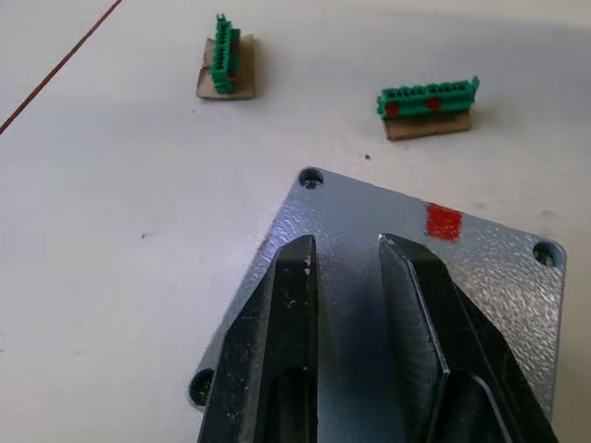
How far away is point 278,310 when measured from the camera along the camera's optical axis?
69 millimetres

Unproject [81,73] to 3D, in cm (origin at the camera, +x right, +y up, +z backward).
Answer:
(-12.3, 8.5, -23.1)

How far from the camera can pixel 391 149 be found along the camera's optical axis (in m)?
0.197

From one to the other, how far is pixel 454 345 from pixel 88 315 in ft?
0.471

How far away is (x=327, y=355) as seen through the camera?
0.293 ft

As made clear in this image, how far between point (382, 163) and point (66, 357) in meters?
0.155

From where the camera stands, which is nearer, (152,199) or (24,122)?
(152,199)

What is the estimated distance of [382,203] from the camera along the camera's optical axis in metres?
0.114

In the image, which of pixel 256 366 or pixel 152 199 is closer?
pixel 256 366

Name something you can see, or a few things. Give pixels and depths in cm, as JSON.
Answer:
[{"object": "grey lid", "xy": [492, 286], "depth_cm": 10.1}]

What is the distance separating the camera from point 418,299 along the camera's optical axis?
0.071 meters

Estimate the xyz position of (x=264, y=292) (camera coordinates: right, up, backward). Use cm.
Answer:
(-0.6, -1.4, -7.7)

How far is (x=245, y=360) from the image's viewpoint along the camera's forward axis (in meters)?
0.064

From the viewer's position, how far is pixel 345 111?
21.0 centimetres

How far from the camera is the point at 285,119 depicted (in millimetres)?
208

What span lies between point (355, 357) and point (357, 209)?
0.138 ft

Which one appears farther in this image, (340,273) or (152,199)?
(152,199)

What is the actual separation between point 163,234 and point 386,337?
117 millimetres
